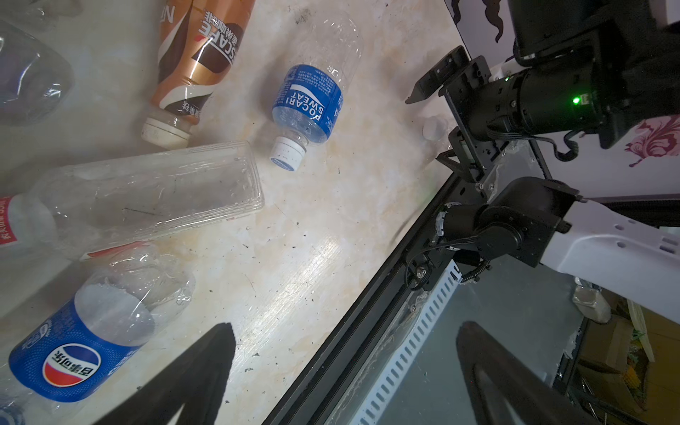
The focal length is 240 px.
**Which way would a fan aimed from the brown bottle located at (202, 25) at the blue Pocari bottle located at (308, 103) push the air, right or left as seen by the camera?
(A) left
(B) right**
B

**To push the brown bottle located at (202, 25) away from the blue Pocari bottle located at (308, 103), should I put my hand on the left or right side of the brown bottle located at (202, 25), as seen from the camera?
(A) right
(B) left**
A

